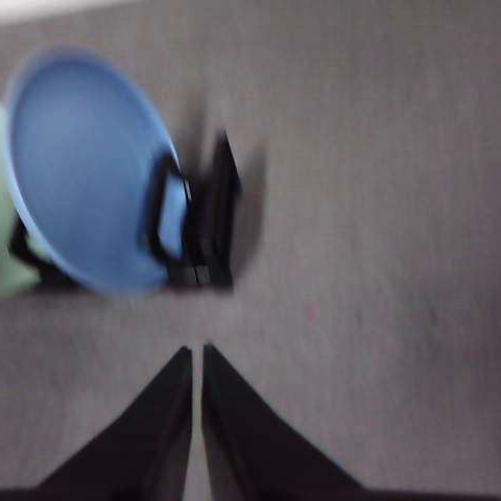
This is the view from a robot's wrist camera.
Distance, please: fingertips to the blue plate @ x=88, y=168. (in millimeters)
293 millimeters
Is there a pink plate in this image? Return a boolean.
false
